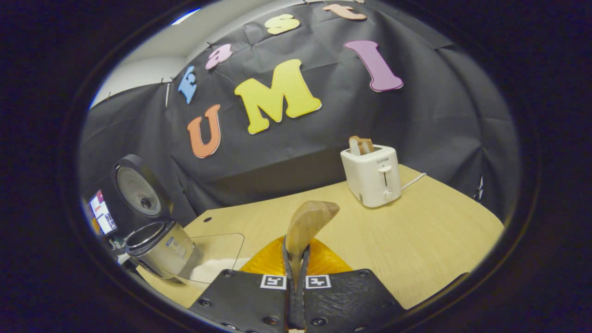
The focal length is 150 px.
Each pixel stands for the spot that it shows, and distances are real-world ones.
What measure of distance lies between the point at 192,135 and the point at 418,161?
4.158ft

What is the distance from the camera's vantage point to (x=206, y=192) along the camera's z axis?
2.926ft

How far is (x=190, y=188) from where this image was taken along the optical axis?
931mm

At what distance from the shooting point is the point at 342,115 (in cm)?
50.6

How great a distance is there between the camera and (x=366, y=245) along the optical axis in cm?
26.6

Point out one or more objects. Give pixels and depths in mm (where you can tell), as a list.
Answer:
- light wooden spoon (307, 222)
- white toaster (371, 175): 369 mm
- pale wood bench (416, 231): 233 mm

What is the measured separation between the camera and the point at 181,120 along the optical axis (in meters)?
0.80

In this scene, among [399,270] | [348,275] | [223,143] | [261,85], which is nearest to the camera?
[348,275]

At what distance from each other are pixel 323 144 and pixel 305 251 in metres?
0.53

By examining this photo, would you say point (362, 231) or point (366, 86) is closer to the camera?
point (362, 231)

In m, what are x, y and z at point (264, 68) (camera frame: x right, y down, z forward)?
(-0.140, -0.596, 0.517)

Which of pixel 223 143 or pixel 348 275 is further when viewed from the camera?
pixel 223 143

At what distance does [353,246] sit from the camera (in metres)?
0.28

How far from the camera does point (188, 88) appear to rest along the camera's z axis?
0.71 meters

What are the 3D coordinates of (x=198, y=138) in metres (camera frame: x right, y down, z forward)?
(-0.596, -0.296, 0.780)

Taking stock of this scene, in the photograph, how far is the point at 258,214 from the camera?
22.86 inches

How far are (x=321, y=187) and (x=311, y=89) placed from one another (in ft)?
1.56

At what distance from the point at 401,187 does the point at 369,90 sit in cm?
41.8
